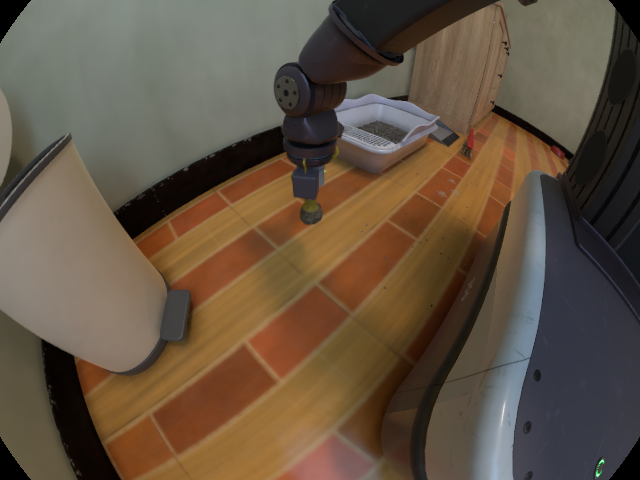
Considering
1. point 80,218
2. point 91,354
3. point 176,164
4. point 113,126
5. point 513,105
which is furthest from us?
point 513,105

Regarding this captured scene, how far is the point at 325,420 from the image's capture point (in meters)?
0.256

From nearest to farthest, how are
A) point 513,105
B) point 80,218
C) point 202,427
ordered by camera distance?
1. point 80,218
2. point 202,427
3. point 513,105

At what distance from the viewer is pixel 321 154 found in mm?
256

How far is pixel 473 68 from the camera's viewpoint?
27.85 inches

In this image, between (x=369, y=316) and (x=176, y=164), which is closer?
(x=369, y=316)

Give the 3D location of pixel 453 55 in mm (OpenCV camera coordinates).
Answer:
(678, -937, 734)

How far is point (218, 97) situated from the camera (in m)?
0.455

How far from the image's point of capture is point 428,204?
0.565m

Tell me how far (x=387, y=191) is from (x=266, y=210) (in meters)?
0.326

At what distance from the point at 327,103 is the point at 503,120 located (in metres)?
2.520

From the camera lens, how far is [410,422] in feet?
0.511

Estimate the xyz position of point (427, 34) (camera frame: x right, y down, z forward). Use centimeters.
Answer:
(8.9, -17.0, 11.7)

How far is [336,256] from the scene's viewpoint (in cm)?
45.0

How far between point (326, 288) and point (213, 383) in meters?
0.259

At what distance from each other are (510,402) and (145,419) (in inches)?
18.91

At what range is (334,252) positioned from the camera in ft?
1.498

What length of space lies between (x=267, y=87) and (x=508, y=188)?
0.936 m

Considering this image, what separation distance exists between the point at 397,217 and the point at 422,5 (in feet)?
1.560

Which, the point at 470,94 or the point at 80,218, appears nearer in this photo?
the point at 80,218

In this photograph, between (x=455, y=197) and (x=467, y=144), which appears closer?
(x=455, y=197)

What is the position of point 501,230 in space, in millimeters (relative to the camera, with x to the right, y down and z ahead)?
(294, -15, 285)

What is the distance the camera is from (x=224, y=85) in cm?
44.4
